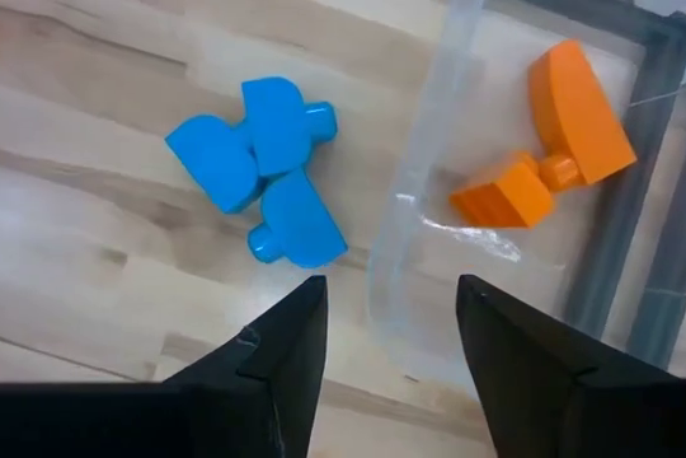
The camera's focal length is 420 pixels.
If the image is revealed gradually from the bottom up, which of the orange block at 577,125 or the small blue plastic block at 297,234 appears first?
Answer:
The small blue plastic block
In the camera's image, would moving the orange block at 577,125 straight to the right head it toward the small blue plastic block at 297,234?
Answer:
No
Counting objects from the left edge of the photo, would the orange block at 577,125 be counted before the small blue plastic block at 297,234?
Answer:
No
